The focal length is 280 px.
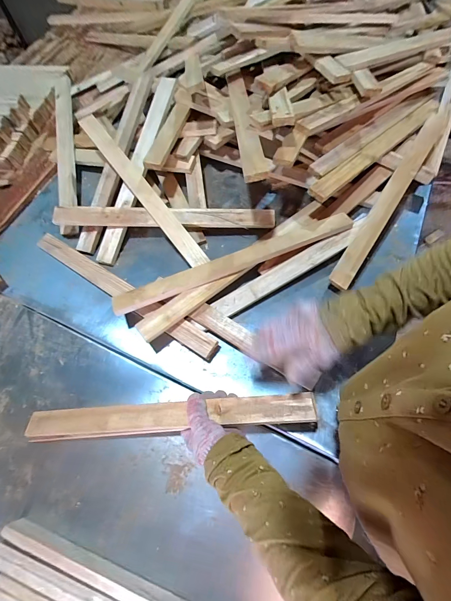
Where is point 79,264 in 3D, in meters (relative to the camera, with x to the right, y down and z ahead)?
(-0.326, -0.080, 0.625)

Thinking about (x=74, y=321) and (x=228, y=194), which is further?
(x=228, y=194)

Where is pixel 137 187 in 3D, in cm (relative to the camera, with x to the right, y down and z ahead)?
(-19.7, -25.3, 62.3)

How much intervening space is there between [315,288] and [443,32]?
835mm

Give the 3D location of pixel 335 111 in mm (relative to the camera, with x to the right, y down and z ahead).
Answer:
(238, -406, 602)

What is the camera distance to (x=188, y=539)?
43.9 centimetres

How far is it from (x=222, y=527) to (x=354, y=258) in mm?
529

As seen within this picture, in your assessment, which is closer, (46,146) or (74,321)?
(74,321)

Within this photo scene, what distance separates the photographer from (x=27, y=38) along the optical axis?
1.686m

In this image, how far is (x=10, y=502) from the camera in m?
0.476

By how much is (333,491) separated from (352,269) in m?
0.391

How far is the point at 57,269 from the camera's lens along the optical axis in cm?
63.5

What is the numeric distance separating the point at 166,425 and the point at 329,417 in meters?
0.277

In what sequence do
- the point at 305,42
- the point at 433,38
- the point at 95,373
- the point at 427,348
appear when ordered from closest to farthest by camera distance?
the point at 427,348, the point at 95,373, the point at 305,42, the point at 433,38

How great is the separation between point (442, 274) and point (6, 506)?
0.751 m

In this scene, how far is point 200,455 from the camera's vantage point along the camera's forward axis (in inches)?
15.32

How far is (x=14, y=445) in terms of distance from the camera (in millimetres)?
509

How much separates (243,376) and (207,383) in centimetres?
6.8

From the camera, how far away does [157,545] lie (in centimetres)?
43.8

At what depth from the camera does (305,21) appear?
0.730 metres

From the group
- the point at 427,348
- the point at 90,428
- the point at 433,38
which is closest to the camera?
the point at 427,348

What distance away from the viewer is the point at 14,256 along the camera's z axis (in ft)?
2.175

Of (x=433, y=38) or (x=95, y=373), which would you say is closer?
(x=95, y=373)
